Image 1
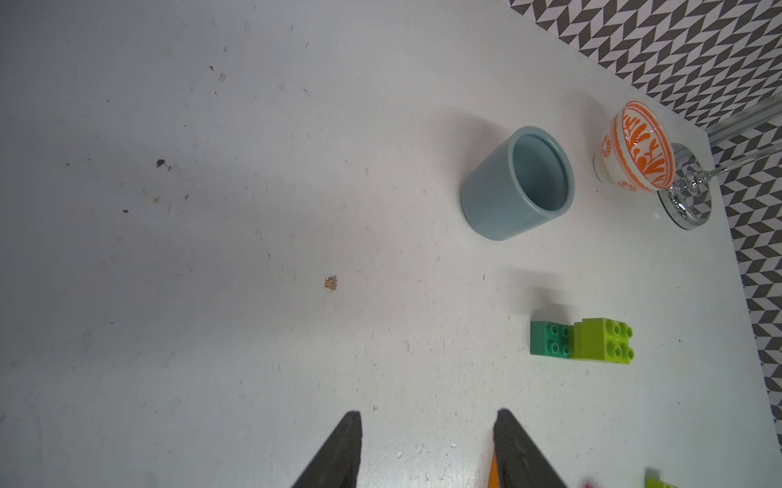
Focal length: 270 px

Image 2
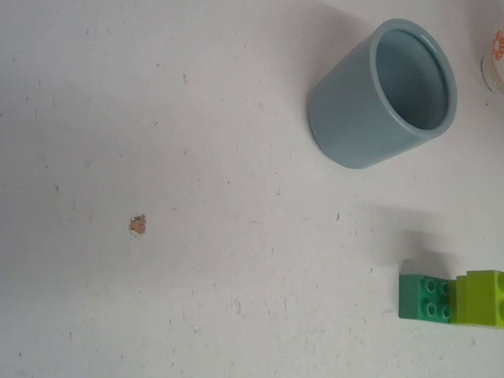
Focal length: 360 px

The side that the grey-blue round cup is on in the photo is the right.
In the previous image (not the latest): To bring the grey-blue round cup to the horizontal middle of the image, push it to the left.
